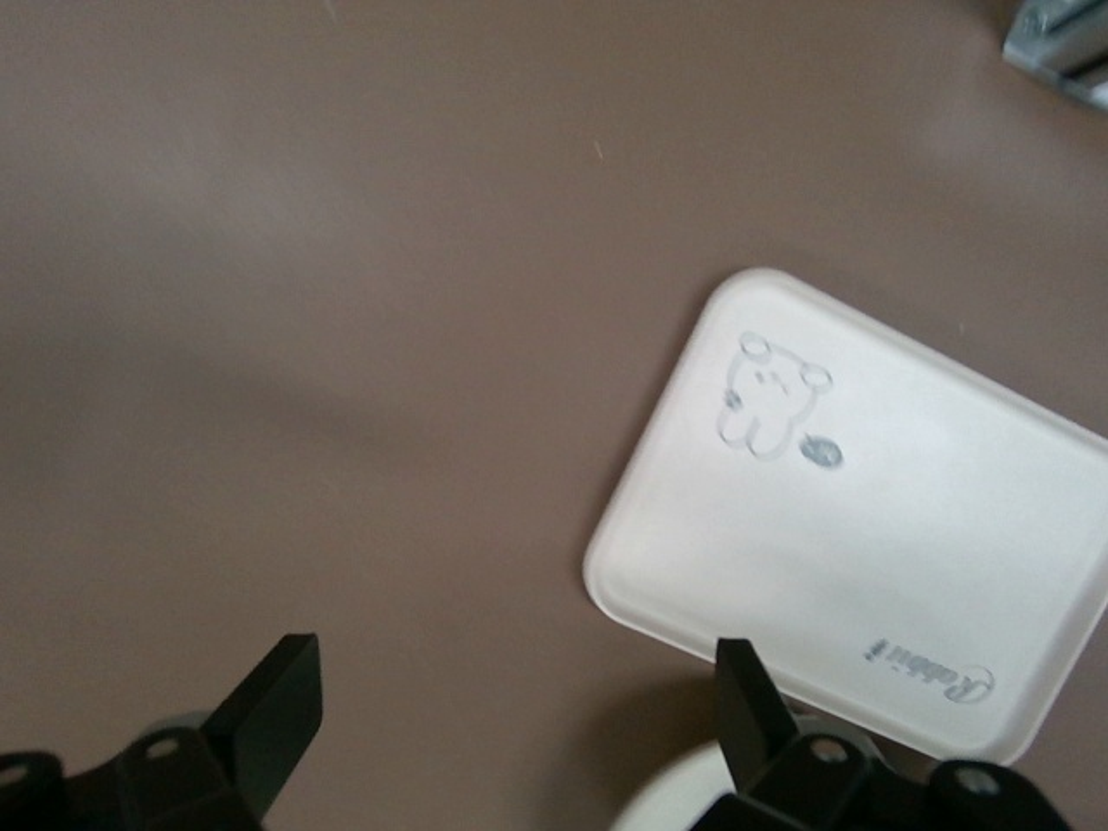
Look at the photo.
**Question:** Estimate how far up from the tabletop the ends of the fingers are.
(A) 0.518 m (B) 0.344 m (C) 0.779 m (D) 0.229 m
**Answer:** (D)

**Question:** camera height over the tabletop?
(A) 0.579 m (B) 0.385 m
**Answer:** (B)

